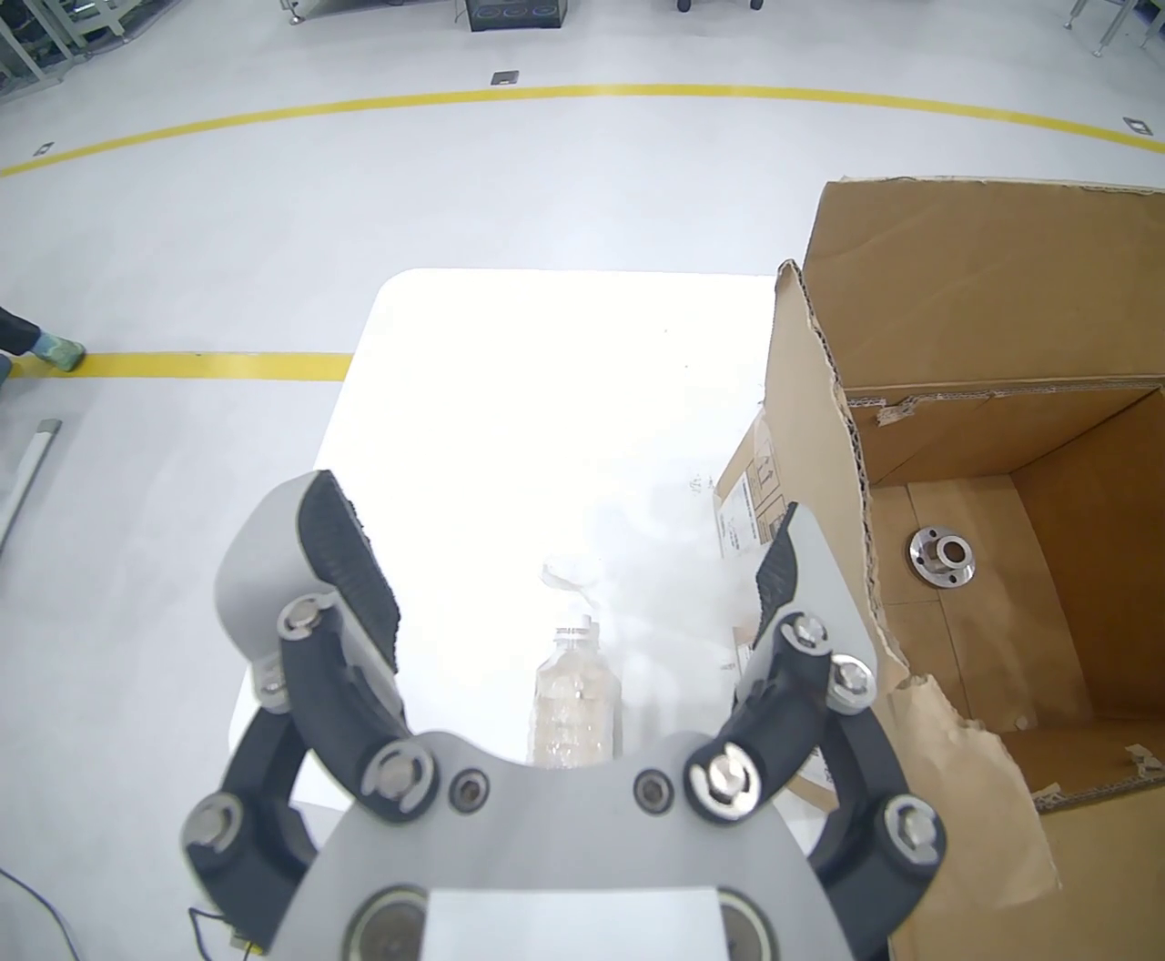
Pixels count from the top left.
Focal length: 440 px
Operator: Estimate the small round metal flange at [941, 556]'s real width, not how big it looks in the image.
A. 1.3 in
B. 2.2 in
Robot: B.
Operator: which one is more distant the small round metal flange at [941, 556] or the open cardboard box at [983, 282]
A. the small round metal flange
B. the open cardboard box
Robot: A.
